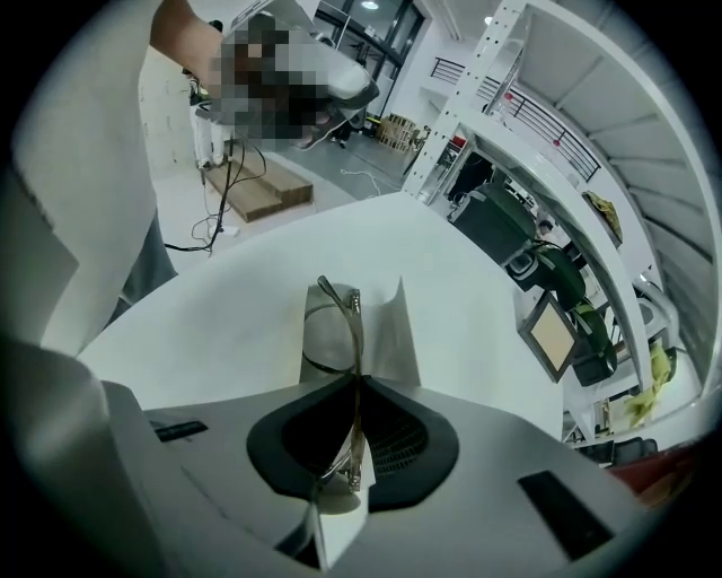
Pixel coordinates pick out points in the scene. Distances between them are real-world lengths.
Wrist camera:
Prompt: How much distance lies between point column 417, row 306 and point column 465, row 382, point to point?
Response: Roughly 106mm.

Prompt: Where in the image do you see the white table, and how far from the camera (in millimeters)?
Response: column 237, row 304, 136mm

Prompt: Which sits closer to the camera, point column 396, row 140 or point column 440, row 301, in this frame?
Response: Point column 440, row 301.

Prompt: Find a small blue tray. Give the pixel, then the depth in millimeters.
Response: This photo doesn't show any small blue tray.

